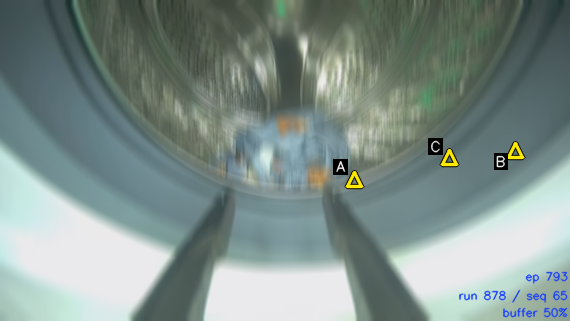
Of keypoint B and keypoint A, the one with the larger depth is keypoint A.
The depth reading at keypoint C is 18.3 cm.
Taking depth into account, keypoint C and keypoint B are 4.6 cm apart.
